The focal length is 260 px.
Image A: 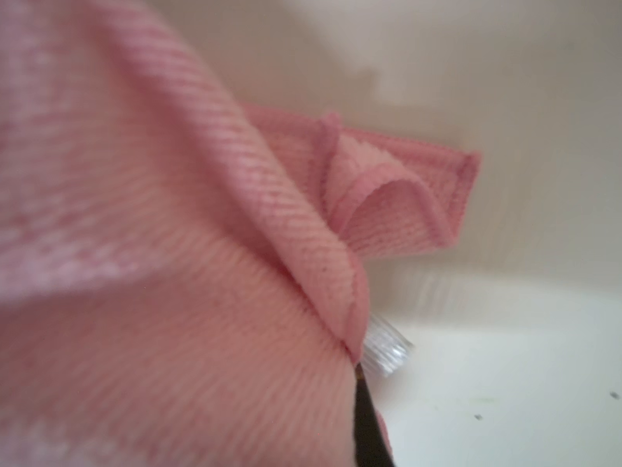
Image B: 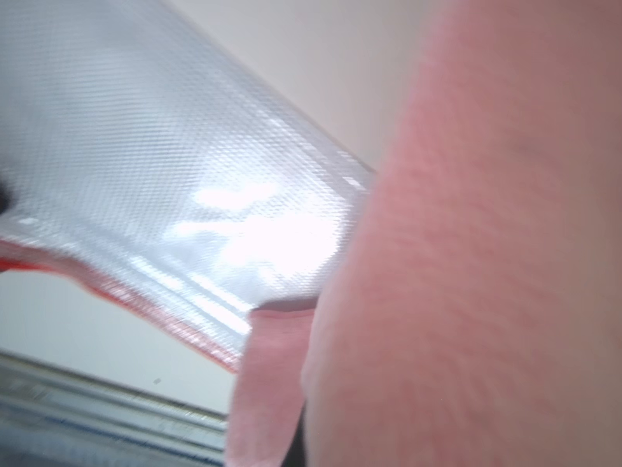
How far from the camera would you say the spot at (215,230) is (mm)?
155 millimetres.

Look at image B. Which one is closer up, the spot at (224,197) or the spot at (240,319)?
The spot at (224,197).

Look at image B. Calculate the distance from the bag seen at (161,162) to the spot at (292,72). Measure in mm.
81 millimetres.

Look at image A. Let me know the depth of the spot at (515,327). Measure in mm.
97 millimetres.

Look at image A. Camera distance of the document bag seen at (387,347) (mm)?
106 millimetres.

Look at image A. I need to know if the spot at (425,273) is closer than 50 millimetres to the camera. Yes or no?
No.

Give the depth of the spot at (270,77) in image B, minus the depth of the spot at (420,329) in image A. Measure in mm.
20 millimetres.

